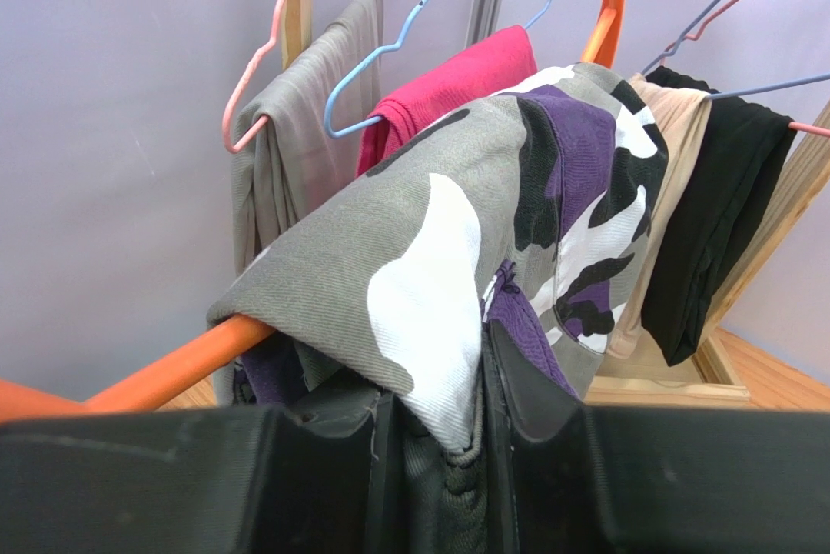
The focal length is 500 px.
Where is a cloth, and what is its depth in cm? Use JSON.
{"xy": [720, 210], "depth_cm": 41.8}
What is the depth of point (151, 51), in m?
0.425
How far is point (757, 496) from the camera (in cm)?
3.1
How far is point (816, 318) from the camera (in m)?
0.678
